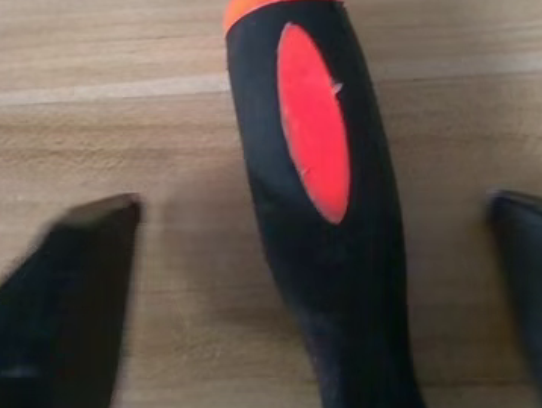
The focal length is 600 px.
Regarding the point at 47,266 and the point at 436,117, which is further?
the point at 436,117

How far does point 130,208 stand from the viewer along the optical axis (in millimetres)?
102

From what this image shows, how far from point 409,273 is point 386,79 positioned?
3.7 cm

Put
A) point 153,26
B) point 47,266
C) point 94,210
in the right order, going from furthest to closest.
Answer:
point 153,26 > point 94,210 > point 47,266

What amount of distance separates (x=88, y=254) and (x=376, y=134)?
4.6 cm

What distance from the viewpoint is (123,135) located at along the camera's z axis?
116 mm

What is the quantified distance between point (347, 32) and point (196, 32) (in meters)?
0.038

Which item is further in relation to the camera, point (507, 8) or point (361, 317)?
point (507, 8)

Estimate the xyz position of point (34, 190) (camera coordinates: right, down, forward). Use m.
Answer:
(-0.046, -0.003, 0.115)

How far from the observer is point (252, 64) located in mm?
95

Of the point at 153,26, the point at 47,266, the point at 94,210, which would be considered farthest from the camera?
the point at 153,26

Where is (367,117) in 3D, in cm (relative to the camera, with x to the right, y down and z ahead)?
(1.5, -1.3, 9.3)

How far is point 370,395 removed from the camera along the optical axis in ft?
0.284

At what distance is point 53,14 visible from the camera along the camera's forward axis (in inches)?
4.90

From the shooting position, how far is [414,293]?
105mm

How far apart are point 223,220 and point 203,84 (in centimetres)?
2.8

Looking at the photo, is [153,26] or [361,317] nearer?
[361,317]

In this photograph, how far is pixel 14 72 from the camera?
0.121m

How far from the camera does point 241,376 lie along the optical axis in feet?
0.338

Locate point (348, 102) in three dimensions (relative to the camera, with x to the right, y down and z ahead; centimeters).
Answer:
(1.2, -1.6, 9.2)

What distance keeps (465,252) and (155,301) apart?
0.181 ft

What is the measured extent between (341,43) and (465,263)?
4.4cm

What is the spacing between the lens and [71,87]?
120 mm
